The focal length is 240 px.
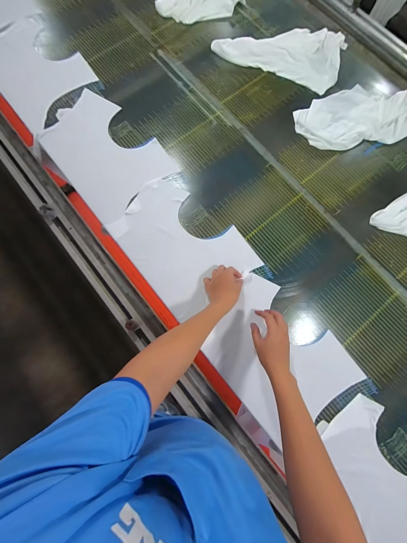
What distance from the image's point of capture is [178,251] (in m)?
0.70

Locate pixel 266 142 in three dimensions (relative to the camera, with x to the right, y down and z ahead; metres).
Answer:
(0.207, -0.425, 0.783)

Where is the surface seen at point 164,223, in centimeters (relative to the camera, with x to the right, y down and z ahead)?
(-11.9, -14.4, 72.0)

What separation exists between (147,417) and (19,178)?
787mm

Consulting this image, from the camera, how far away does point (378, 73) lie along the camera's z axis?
0.84 metres

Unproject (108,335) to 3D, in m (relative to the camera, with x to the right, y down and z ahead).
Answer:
(-0.610, 0.410, 1.518)

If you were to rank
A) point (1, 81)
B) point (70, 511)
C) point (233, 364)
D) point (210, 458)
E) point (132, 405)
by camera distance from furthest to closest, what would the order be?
point (1, 81) → point (233, 364) → point (210, 458) → point (132, 405) → point (70, 511)

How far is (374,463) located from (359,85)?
3.808ft

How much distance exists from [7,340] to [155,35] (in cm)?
174.3

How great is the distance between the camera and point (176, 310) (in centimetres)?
65.6

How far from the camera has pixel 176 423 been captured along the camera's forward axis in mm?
463

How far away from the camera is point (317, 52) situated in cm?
86.2

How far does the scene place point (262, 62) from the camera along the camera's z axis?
0.84 meters

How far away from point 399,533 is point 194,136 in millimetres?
1189

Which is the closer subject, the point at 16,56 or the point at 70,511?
the point at 70,511

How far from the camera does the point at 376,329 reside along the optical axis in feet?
2.15

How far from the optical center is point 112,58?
0.86 metres

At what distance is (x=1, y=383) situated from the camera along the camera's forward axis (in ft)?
4.55

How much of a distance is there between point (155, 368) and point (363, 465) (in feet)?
2.02

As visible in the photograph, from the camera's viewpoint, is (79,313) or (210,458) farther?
(79,313)

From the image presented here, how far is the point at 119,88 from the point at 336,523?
47.01 inches

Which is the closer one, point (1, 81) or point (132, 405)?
point (132, 405)

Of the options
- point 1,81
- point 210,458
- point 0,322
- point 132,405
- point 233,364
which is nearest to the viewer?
point 132,405
